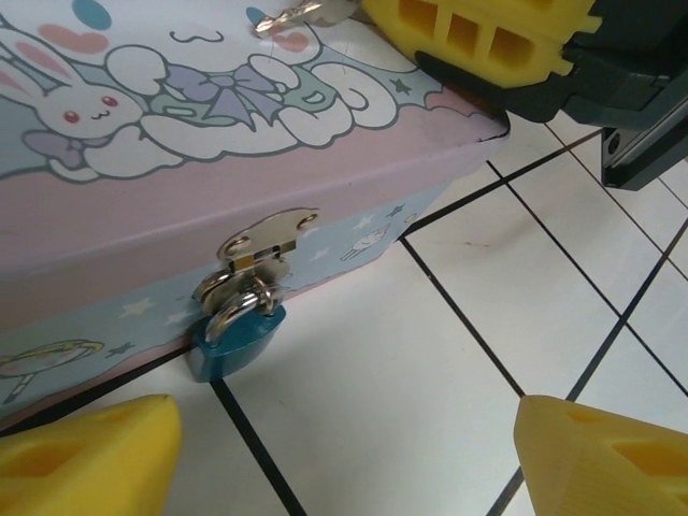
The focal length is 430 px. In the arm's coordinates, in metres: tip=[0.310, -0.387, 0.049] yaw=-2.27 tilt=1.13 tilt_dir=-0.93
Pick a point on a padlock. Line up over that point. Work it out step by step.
Padlock: at (239, 334)
Going straight down, the gripper lands at: (288, 449)
Gap right in the picture ≈ -0.024 m
Gap up in the picture ≈ 0.021 m
Picture right, in the arm's axes = (cos(yaw), sin(yaw)) = (cos(-2.27), sin(-2.27)) = (-0.644, -0.765)
Picture up, in the arm's axes = (-sin(yaw), cos(yaw)) = (0.765, -0.644)
Move = gap right · picture right + gap up · picture up = -0.024 · (-0.644, -0.765) + 0.021 · (0.765, -0.644) = (0.032, 0.005) m
Target = tip + move = (0.310, -0.387) + (0.032, 0.005) = (0.342, -0.382) m
Distance to move = √(0.032² + 0.005²) = 0.032 m
Already lined up (within 0.02 m)? 0.032 ≥ 0.02, so no
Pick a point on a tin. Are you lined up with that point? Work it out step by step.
Tin: at (355, 183)
Going straight down, the gripper lands at: (288, 449)
Gap right in the picture ≈ -0.015 m (as if seen from straight overhead; perspective puts the point's pixel right of the landing spot)
Gap up in the picture ≈ 0.033 m
Picture right, in the arm's axes = (cos(yaw), sin(yaw)) = (cos(-2.27), sin(-2.27)) = (-0.644, -0.765)
Picture up, in the arm's axes = (-sin(yaw), cos(yaw)) = (0.765, -0.644)
Move = gap right · picture right + gap up · picture up = -0.015 · (-0.644, -0.765) + 0.033 · (0.765, -0.644) = (0.035, -0.010) m
Target = tip + move = (0.310, -0.387) + (0.035, -0.010) = (0.345, -0.397) m
Distance to move = √(0.035² + (-0.010)²) = 0.036 m
Lined up (within 0.02 m)? 0.036 ≥ 0.02, so no
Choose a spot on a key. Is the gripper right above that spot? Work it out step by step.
Key: at (302, 16)
Going straight down, the gripper lands at: (288, 449)
Gap right in the picture ≈ -0.030 m (as if seen from straight overhead; perspective puts the point's pixel right of the landing spot)
Gap up in the picture ≈ 0.076 m
Picture right, in the arm's axes = (cos(yaw), sin(yaw)) = (cos(-2.27), sin(-2.27)) = (-0.644, -0.765)
Picture up, in the arm's axes = (-sin(yaw), cos(yaw)) = (0.765, -0.644)
Move = gap right · picture right + gap up · picture up = -0.030 · (-0.644, -0.765) + 0.076 · (0.765, -0.644) = (0.077, -0.026) m
Target = tip + move = (0.310, -0.387) + (0.077, -0.026) = (0.387, -0.413) m
Distance to move = √(0.077² + (-0.026)²) = 0.081 m
Lined up (within 0.02 m)? 0.081 ≥ 0.02, so no
